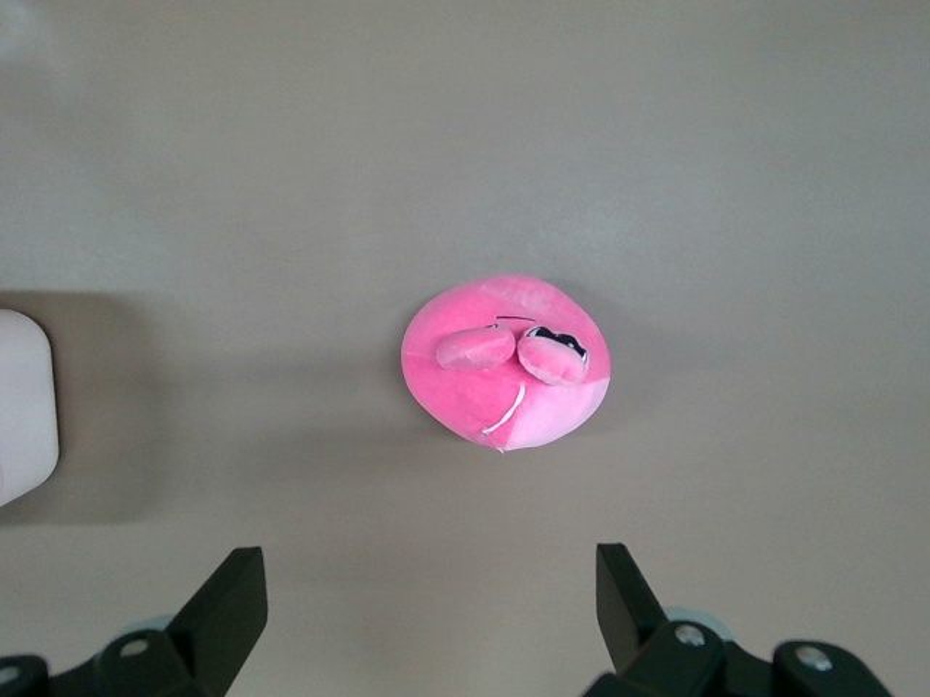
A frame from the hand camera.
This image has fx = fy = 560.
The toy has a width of 17.2cm.
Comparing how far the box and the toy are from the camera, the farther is the box.
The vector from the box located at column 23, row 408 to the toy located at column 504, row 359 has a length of 47.0cm.
